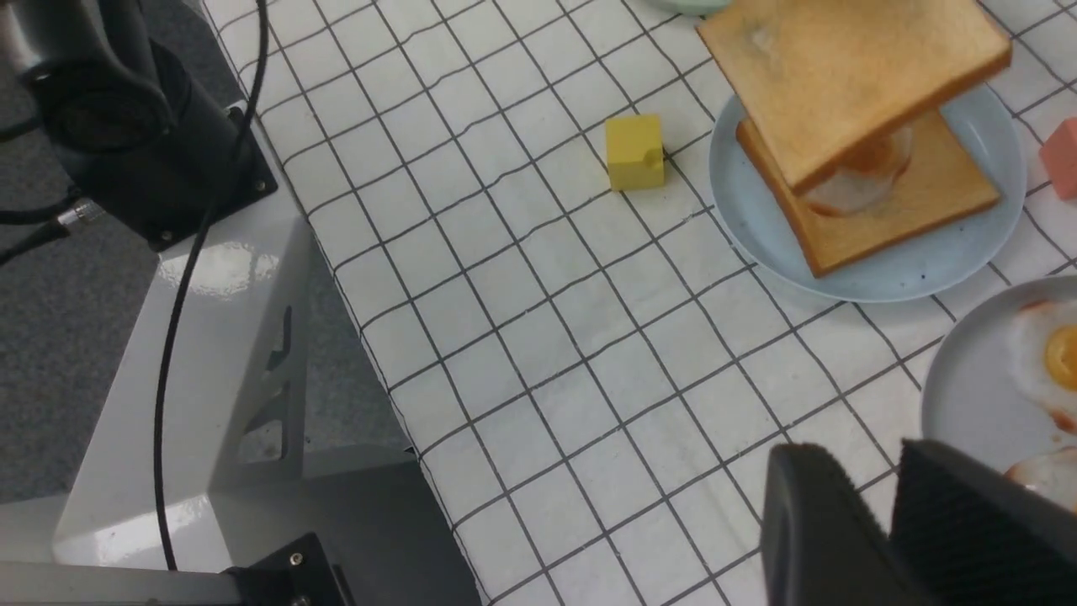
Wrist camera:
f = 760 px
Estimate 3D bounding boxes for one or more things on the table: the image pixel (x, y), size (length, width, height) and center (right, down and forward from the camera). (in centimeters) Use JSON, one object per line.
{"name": "yellow cube", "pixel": [634, 146], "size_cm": [3.6, 3.5, 3.4], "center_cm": [6.4, -9.7, 50.1]}

